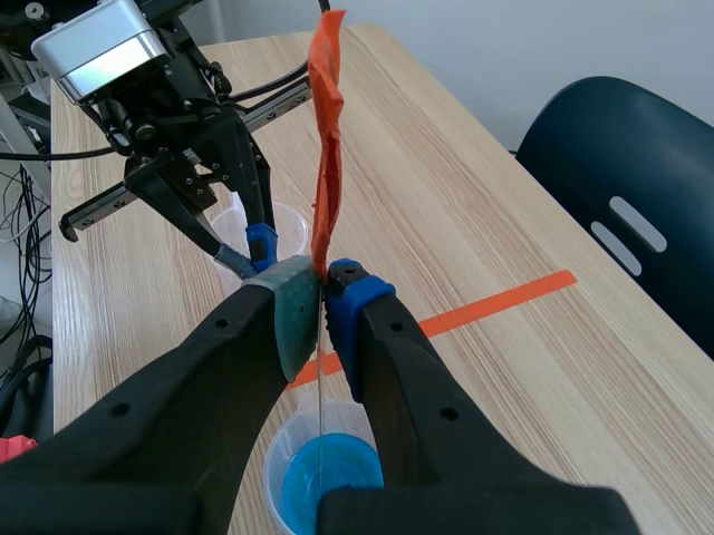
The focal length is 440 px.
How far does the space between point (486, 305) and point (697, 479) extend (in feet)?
0.751

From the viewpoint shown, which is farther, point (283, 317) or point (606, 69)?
point (606, 69)

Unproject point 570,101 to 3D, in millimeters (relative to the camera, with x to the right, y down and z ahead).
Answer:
(321, -254, 672)

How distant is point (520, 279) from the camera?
0.489m

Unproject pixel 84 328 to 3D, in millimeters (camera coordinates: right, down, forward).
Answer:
(-278, 63, 428)

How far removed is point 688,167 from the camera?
0.576 metres

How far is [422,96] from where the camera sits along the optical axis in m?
0.710

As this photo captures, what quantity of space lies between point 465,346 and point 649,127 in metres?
0.444

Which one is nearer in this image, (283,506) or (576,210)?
(283,506)

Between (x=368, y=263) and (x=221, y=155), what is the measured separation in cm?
28.2

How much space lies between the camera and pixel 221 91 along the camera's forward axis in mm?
262

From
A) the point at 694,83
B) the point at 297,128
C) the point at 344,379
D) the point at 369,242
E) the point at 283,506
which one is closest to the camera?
the point at 283,506

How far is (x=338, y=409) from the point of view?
0.390 m

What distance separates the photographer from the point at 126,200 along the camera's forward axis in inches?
9.96

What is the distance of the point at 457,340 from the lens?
0.438 m

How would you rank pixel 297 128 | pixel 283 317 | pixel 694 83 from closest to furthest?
pixel 283 317, pixel 297 128, pixel 694 83

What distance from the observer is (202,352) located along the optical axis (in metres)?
0.077

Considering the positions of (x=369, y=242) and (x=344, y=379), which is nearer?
(x=344, y=379)

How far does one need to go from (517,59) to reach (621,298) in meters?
0.617

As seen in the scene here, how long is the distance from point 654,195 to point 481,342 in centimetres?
38.5

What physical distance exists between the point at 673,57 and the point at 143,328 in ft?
3.125

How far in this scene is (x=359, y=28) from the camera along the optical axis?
853 mm

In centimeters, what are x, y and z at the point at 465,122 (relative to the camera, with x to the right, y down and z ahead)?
(15.7, -22.1, 67.2)
